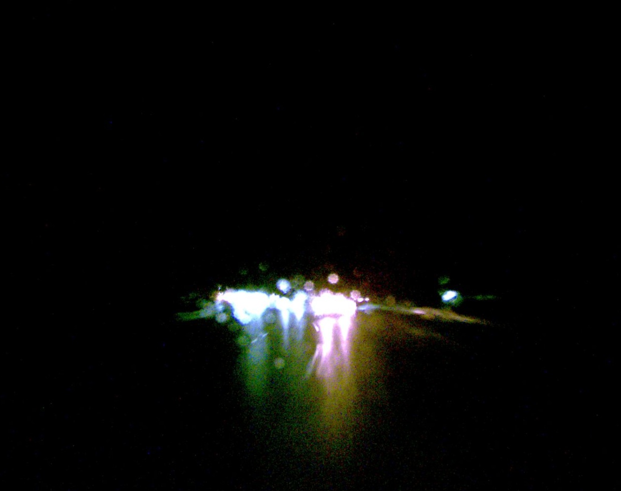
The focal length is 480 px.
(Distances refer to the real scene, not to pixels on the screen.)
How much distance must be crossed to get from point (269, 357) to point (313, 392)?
517cm

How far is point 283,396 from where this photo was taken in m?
7.98

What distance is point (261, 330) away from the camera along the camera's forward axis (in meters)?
23.0

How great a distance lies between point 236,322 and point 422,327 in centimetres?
1524

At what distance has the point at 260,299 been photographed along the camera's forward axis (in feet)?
228

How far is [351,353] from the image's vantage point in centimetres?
1282

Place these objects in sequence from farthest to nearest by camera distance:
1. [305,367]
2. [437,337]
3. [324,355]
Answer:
1. [437,337]
2. [324,355]
3. [305,367]

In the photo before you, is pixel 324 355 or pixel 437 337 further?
pixel 437 337

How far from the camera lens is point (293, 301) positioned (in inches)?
2156

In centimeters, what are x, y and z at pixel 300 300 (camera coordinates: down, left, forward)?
(630, 119, 5528)

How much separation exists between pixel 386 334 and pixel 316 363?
6.89m

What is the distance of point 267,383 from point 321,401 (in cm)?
204

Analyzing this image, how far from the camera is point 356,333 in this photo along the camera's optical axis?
1877cm

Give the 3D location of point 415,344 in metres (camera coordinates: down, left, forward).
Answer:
(2.92, -3.13, 13.97)

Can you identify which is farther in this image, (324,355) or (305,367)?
(324,355)

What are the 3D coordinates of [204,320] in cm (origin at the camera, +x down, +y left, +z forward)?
(467, 662, 3049)

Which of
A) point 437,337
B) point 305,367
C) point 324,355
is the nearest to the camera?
point 305,367

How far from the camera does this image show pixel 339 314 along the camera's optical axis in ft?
110

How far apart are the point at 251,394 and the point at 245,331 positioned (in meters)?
15.1

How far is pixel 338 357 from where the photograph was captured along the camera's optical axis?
12.3 meters

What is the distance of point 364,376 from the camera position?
9.26 metres

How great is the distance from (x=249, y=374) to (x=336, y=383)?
243cm
